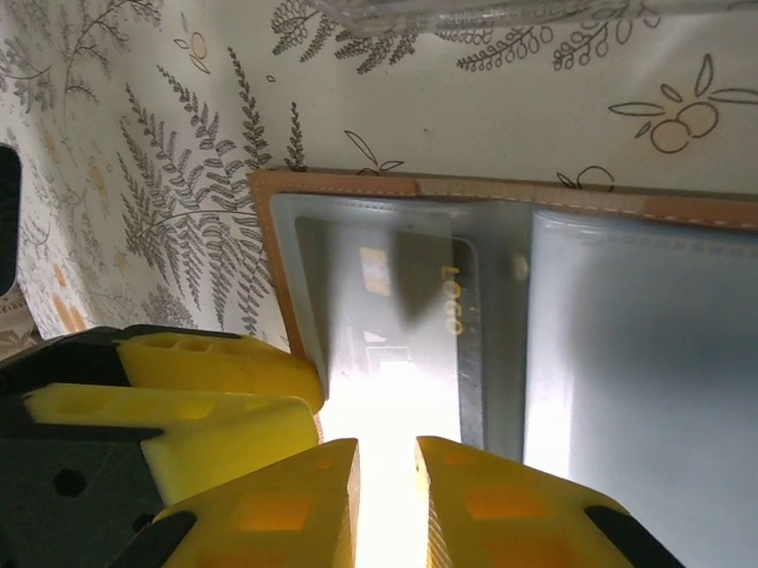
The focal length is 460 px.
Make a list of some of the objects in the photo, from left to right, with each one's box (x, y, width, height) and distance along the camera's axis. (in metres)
1. black object: [0, 324, 240, 72], 0.139 m
2. black object: [0, 147, 21, 149], 0.125 m
3. clear plastic package: [272, 194, 260, 266], 0.103 m
4. clear plastic package: [525, 211, 233, 357], 0.078 m

